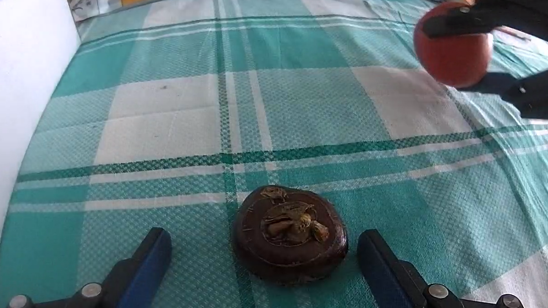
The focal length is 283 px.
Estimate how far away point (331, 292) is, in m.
0.105
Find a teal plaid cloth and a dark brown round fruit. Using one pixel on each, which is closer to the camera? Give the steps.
Teal plaid cloth: at (266, 75), depth ≈ 19.3 cm
Dark brown round fruit: at (290, 240), depth ≈ 9.9 cm
Comparison: 9.9 < 19.3
Answer: dark brown round fruit
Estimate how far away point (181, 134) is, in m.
0.156
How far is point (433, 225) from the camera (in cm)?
12.2
